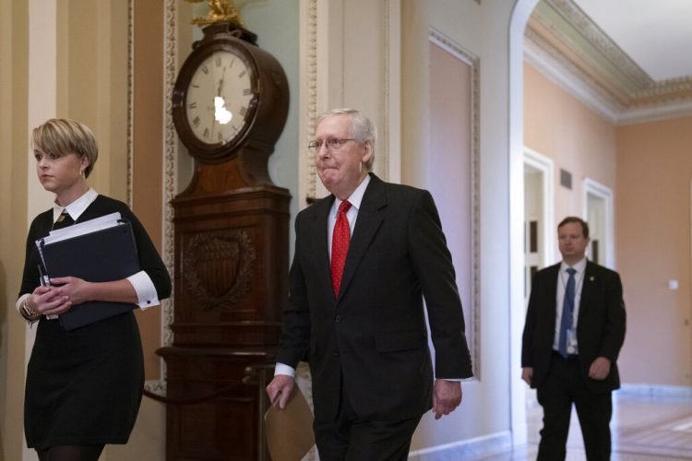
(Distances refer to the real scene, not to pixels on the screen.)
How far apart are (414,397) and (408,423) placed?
83mm

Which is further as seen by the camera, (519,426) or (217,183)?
(519,426)

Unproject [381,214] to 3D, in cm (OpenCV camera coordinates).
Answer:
(11, -5, 247)

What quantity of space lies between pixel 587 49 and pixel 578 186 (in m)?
2.03

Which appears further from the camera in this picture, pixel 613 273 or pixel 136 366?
pixel 613 273

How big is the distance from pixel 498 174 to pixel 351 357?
4339 mm

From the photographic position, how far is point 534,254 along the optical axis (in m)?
10.4

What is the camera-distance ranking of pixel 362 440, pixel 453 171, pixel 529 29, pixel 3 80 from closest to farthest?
pixel 362 440, pixel 3 80, pixel 453 171, pixel 529 29

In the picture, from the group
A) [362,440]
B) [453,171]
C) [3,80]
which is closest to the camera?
[362,440]

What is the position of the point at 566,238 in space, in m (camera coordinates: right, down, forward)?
(1.29, 0.05, 4.75)

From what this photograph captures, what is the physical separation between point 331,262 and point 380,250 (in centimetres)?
18

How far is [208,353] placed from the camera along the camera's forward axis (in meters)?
4.21

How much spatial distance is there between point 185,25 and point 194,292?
1559 mm

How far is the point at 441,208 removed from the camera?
5715 millimetres

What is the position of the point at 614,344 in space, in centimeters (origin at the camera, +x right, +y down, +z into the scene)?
(148, 63, 446)

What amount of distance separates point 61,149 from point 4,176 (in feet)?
6.52

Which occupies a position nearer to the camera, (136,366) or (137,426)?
(136,366)

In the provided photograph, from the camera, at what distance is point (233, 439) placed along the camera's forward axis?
163 inches

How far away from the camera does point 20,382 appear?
405 centimetres

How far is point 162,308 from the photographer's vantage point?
455 centimetres

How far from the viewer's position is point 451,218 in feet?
19.1

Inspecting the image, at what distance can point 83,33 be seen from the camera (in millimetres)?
4246

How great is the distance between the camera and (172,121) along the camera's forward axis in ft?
15.1
